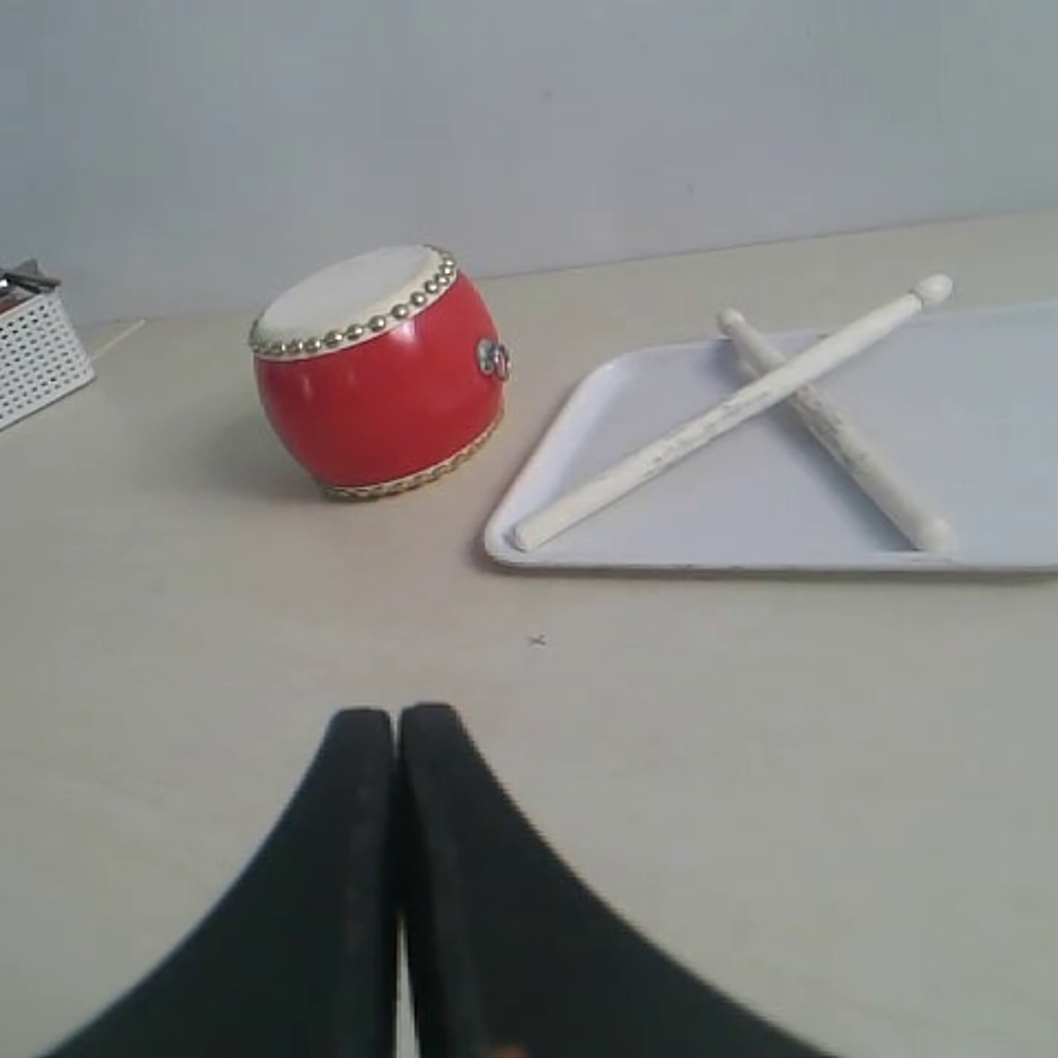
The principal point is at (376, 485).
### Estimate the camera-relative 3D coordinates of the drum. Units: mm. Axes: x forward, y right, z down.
(565, 4, -69)

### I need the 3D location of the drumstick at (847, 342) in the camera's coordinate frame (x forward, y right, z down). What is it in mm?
(509, 220, -67)

